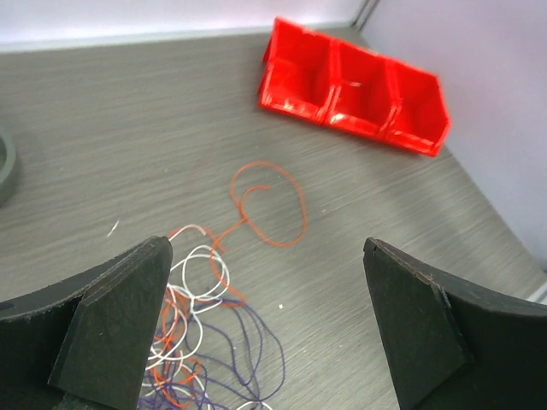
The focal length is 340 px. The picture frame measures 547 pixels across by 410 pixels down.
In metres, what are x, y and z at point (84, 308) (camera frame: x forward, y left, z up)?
(0.080, 0.046, -0.025)

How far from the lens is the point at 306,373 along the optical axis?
1.369 ft

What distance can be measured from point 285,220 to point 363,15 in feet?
2.093

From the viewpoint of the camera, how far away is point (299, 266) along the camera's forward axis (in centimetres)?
48.3

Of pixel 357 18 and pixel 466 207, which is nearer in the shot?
pixel 466 207

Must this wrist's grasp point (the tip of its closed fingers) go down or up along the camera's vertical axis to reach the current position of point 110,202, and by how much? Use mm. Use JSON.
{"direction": "up", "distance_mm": 25}

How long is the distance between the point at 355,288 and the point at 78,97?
502 millimetres

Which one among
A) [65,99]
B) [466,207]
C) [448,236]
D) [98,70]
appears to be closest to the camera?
[65,99]

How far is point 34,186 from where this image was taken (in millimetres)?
418

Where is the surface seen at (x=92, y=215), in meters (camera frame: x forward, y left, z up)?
(0.425, 0.232, -0.011)

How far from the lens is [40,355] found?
6.5 cm

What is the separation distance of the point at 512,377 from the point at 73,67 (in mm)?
633

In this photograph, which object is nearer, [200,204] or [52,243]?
[52,243]

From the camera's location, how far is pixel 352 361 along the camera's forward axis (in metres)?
0.442

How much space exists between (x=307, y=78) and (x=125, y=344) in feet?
2.164

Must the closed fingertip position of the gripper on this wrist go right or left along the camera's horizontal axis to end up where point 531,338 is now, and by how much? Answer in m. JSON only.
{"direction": "right", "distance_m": 0.046}

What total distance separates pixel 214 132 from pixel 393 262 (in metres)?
0.473

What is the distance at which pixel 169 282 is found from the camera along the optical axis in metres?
0.417

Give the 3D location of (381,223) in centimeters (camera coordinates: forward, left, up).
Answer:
(56.7, -18.1, -2.8)

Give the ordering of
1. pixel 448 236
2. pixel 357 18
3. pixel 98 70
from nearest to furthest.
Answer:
pixel 98 70 → pixel 448 236 → pixel 357 18

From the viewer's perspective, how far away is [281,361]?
415 mm

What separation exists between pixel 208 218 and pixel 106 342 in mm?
386

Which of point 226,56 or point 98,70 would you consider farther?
point 226,56

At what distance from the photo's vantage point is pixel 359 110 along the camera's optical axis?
2.233 ft

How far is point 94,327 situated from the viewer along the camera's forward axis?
0.279 ft

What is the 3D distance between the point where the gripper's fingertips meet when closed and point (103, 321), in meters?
0.074

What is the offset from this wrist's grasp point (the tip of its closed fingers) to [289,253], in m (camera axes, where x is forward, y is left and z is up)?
(0.339, -0.025, -0.049)
